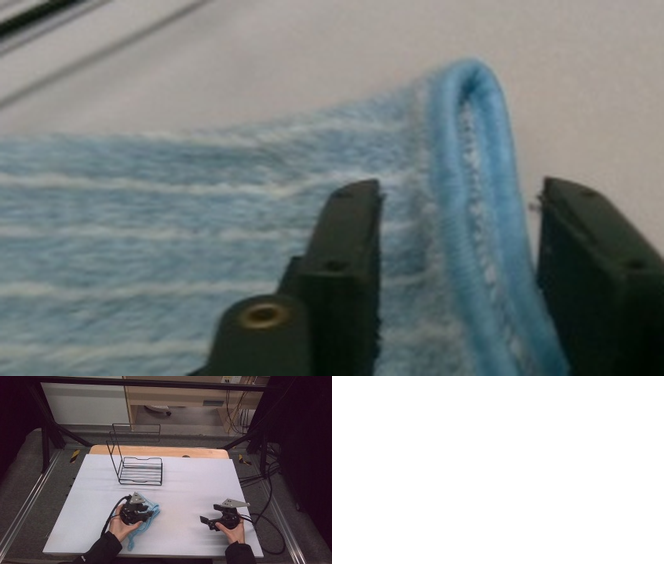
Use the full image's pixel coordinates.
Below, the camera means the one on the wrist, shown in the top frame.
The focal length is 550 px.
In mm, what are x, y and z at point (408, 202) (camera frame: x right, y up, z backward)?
(23, -4, -161)

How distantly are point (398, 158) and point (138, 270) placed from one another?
3.18 inches

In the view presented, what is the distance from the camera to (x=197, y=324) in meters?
0.120

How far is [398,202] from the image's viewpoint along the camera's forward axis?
162 mm

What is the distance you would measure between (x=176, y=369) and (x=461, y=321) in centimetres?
6.0

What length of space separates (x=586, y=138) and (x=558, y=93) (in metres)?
0.020

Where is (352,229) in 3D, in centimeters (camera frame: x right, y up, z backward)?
(0.4, -0.7, -8.8)

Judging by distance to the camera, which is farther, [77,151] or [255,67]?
[255,67]

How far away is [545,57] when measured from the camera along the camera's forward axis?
0.632ft

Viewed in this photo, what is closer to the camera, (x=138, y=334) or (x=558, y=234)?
(x=558, y=234)

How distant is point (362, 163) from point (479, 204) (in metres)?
0.037

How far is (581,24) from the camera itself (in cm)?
20.0

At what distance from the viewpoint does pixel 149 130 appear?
180 mm

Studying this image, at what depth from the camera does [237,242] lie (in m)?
0.135

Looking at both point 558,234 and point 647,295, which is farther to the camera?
point 558,234

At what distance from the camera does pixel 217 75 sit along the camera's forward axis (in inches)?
7.49

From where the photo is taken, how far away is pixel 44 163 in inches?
6.59
